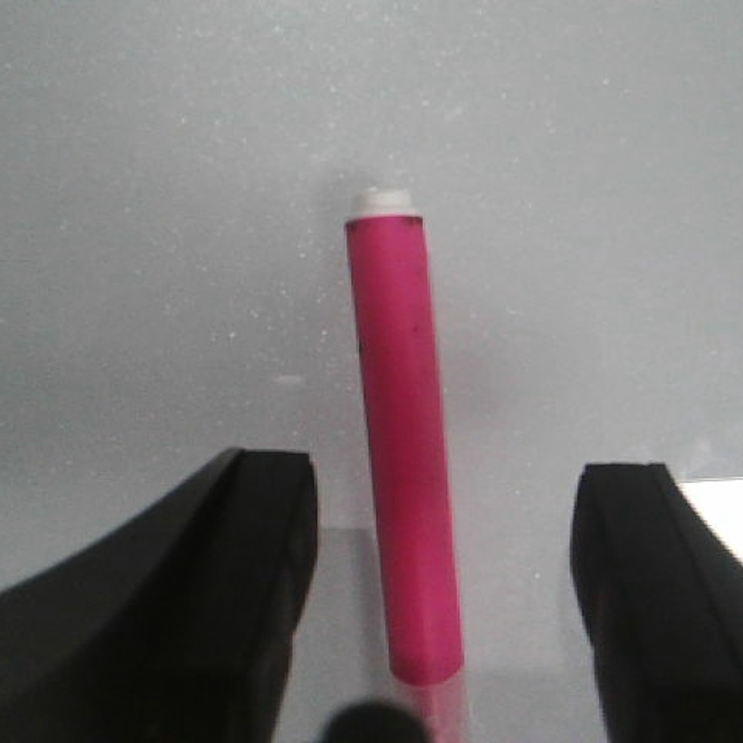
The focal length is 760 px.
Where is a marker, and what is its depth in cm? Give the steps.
Pixel: (386, 239)
Edges: (381, 191), (431, 685)
Size in pixels = sqrt((431 - 381)^2 + (685 - 191)^2) = 497 px
True size: about 9.9 cm
Depth = focal length * true size / size in pixels = 760 * 9.9 / 497 = 15.1 cm
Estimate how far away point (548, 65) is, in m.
0.165
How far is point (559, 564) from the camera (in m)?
0.168
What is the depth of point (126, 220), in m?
0.160
